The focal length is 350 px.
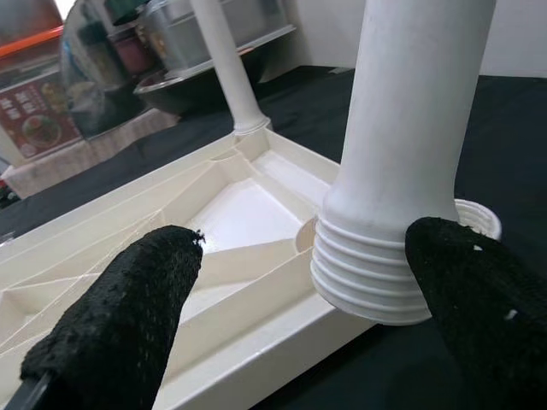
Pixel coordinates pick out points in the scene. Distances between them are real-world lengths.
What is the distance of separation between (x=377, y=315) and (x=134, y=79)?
101.4 cm

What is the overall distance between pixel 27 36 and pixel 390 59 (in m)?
1.086

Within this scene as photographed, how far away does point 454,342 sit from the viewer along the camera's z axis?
2.97 inches

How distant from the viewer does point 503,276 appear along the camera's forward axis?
6.7 cm

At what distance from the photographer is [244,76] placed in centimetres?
43.2

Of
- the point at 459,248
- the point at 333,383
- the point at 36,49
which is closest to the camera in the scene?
the point at 459,248

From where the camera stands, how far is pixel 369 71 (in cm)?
9.7

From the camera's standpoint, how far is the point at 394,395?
15.2cm

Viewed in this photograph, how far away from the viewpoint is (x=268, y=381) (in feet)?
0.524

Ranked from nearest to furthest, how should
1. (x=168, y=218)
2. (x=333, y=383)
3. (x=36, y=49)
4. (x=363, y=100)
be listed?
(x=363, y=100), (x=333, y=383), (x=168, y=218), (x=36, y=49)

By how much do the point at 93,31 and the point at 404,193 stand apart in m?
1.035

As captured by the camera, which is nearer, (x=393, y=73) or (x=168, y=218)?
(x=393, y=73)

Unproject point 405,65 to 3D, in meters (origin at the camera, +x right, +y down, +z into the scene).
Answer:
(0.034, -0.037, 0.090)

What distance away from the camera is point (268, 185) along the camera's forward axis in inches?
13.11

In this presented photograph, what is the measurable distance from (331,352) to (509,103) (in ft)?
1.091

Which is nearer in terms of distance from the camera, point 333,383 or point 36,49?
point 333,383

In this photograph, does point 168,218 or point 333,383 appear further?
point 168,218

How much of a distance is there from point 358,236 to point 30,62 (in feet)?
3.444

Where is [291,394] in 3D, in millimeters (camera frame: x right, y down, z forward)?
(7, 90, 167)

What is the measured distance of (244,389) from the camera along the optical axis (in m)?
0.155

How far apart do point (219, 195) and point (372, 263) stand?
28.3cm

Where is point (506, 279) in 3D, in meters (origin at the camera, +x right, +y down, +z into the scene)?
(0.044, 0.014, 0.066)

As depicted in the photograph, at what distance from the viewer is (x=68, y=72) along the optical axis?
87.3cm
